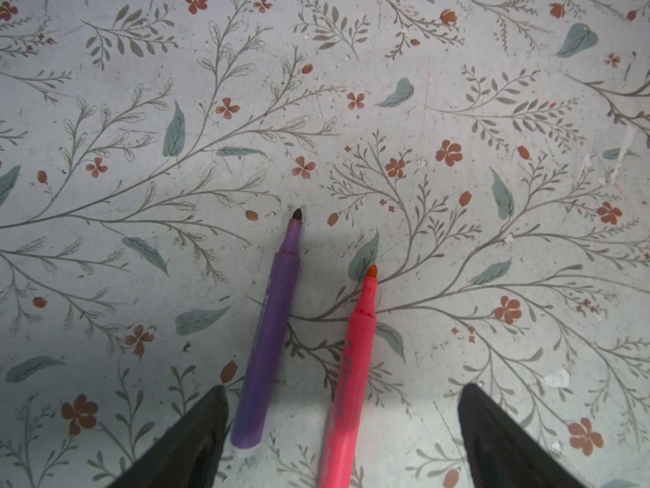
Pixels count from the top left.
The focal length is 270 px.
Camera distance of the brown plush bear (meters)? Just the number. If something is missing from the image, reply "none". none
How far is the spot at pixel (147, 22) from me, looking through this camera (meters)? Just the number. 0.194
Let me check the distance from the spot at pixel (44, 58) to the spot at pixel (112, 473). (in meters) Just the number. 0.242
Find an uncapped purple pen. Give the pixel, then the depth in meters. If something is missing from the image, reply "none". (266, 351), 0.147 m
